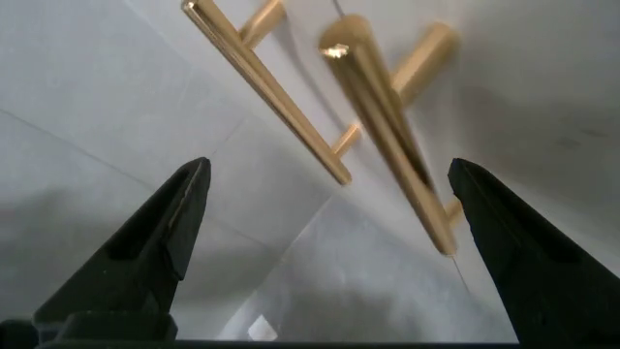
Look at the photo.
the spot at (x=381, y=315) range from camera ... 28.3 inches
true distance the spot at (x=68, y=79) to the spot at (x=51, y=47) ... 1.8 inches
spatial distance the spot at (x=381, y=315) to the spot at (x=336, y=248) ... 7.7 inches
estimated depth of the spot at (x=51, y=47) ... 16.7 inches
the spot at (x=415, y=264)/the spot at (x=19, y=54) farther from lens ... The spot at (x=415, y=264)
the spot at (x=68, y=79) vs the spot at (x=116, y=197) closest ... The spot at (x=68, y=79)
